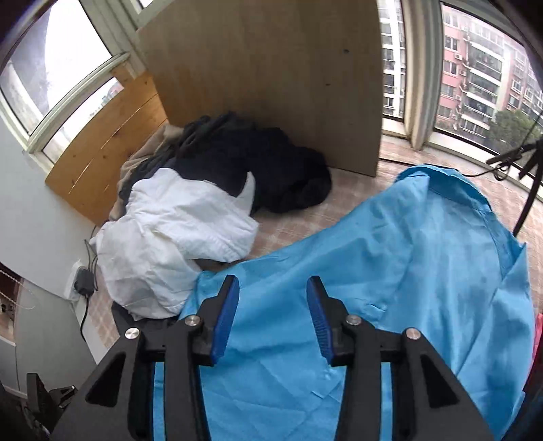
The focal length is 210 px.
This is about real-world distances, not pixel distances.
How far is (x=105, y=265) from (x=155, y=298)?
130mm

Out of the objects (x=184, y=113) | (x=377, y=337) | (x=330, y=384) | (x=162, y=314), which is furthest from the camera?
(x=184, y=113)

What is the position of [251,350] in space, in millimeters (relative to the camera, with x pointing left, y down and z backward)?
(26, 157, -227)

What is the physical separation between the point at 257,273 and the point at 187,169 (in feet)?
0.602

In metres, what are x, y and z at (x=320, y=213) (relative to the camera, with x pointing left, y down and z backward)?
(-0.076, -0.018, -0.323)

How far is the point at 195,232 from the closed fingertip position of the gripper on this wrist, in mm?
159

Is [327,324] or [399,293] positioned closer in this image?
[327,324]

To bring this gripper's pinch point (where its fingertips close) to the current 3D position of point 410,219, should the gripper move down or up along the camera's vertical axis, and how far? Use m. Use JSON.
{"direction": "up", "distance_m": 0.043}

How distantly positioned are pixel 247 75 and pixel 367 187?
0.959 ft

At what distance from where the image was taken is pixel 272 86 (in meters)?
0.307

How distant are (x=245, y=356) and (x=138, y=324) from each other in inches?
8.06

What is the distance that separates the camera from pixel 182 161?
11.69 inches

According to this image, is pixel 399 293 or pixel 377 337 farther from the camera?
pixel 399 293

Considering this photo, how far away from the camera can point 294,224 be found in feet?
1.073

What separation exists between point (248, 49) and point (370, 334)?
404mm

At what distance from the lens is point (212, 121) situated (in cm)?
32.0

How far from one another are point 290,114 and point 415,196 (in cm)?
25.0

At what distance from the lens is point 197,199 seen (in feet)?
0.860

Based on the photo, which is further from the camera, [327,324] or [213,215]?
[213,215]

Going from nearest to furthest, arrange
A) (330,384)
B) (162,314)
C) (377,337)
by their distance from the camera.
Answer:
(377,337) → (330,384) → (162,314)

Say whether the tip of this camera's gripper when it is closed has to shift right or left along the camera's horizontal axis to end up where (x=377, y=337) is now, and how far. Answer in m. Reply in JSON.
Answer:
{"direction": "right", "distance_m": 0.038}

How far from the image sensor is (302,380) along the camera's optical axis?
19.0 centimetres

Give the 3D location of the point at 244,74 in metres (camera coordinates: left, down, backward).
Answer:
(0.052, -0.275, -0.309)

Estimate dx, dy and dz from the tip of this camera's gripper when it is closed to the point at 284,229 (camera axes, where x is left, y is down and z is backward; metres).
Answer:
(-0.018, -0.028, -0.198)

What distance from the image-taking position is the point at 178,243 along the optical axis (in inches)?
9.43

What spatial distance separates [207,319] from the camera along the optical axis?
78 mm

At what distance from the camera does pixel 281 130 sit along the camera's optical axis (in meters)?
0.341
